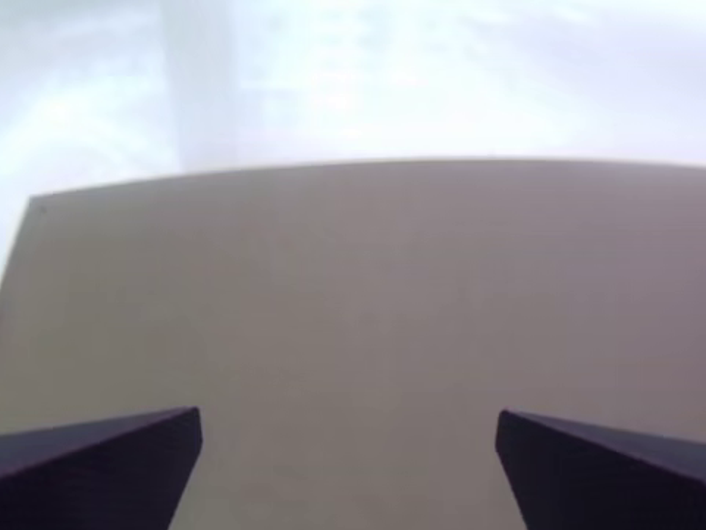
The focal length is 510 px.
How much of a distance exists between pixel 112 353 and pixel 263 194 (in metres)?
0.21

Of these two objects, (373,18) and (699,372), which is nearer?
(699,372)

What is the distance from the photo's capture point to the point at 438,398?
1.143ft

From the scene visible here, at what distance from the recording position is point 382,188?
501 millimetres

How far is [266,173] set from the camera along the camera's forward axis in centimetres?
50.8

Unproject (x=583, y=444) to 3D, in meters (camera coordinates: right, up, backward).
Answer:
(0.038, -0.029, -0.073)

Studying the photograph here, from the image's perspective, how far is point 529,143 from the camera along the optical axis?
72.6 cm

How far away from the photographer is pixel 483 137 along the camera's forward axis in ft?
2.32

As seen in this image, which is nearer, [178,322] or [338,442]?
[338,442]

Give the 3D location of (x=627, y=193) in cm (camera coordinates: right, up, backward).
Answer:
(33.0, 9.0, -54.4)

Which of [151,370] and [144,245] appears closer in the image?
[151,370]

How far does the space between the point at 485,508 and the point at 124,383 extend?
0.877 feet

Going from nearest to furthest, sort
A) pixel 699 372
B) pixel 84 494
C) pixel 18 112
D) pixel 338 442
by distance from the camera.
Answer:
pixel 84 494, pixel 338 442, pixel 699 372, pixel 18 112

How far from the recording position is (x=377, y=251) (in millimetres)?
441

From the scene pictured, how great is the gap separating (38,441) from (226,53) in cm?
57.2

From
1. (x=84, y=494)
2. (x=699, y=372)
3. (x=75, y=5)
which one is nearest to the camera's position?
(x=84, y=494)

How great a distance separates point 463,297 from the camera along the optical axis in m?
0.41

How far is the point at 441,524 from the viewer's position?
0.938 ft

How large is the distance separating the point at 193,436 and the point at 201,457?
23.5cm

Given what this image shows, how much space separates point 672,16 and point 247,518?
2.706 ft

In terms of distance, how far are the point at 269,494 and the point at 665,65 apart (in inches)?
31.40

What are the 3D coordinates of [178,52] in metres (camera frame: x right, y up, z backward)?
(-0.204, 0.253, -0.535)

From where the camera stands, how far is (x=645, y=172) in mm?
583
